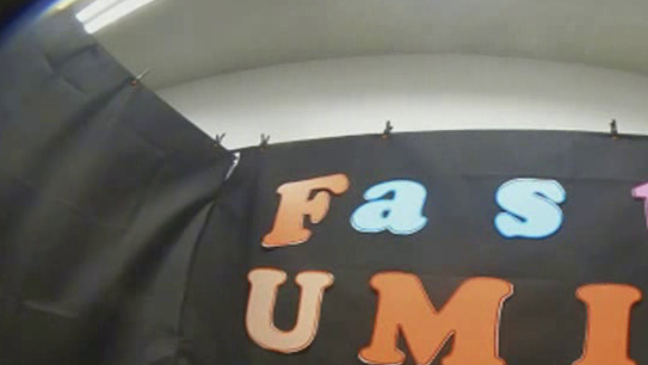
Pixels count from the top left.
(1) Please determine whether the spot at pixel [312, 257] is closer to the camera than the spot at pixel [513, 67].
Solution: yep
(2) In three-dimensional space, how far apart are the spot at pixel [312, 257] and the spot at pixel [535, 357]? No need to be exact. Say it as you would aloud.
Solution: sixty-nine centimetres
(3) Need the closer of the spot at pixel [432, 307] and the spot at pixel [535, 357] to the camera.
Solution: the spot at pixel [535, 357]
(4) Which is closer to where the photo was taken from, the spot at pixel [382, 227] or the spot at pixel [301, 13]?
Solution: the spot at pixel [382, 227]
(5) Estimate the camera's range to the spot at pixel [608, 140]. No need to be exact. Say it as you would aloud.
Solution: ninety-three centimetres
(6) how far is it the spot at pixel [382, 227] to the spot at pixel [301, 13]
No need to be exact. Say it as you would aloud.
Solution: one hundred sixty-nine centimetres
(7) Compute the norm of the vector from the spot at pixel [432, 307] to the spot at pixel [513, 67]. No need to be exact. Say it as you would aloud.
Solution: one hundred seventy-one centimetres
